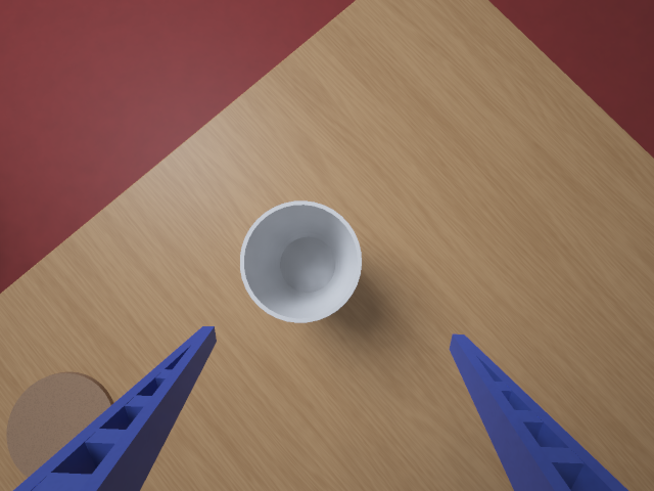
[INFO] the cup at x=300, y=261 depth (from camera): 29.2 cm
[INFO] the point at x=455, y=169 depth (from camera): 30.7 cm
[INFO] the coaster at x=52, y=416 depth (from camera): 27.6 cm
